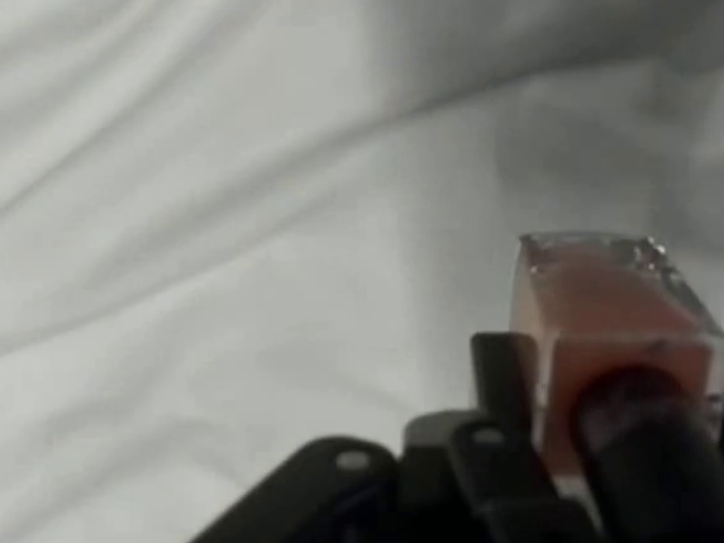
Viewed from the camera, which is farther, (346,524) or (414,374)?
(414,374)

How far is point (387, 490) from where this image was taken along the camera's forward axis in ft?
0.387

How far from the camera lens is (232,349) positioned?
25.5 centimetres

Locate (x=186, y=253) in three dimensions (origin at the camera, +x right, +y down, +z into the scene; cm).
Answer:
(-4.5, -0.5, 24.5)

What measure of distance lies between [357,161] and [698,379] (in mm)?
115

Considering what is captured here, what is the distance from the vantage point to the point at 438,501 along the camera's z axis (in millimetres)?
120

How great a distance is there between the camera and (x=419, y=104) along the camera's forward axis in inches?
8.53

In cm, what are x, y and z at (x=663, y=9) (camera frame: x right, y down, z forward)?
(6.6, -5.7, 19.7)

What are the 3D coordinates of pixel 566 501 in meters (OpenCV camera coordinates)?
(0.023, 0.026, 0.103)

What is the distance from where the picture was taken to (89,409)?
0.893 feet

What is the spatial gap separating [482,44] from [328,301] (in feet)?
0.255

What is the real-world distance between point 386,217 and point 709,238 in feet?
0.256

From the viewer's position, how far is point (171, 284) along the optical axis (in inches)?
9.83

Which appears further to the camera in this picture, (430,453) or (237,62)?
(237,62)

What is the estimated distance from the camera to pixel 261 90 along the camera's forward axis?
0.222m

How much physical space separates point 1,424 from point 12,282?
0.159 ft

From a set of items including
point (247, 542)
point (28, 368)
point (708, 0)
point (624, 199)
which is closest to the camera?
point (247, 542)

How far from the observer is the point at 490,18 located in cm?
20.5

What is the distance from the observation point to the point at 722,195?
0.212 metres

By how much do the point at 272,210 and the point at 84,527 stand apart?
0.126m

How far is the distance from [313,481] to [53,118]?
0.153 m

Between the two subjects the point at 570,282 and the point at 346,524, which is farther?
the point at 570,282

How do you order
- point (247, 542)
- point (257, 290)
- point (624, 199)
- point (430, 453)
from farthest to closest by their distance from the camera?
1. point (257, 290)
2. point (624, 199)
3. point (430, 453)
4. point (247, 542)
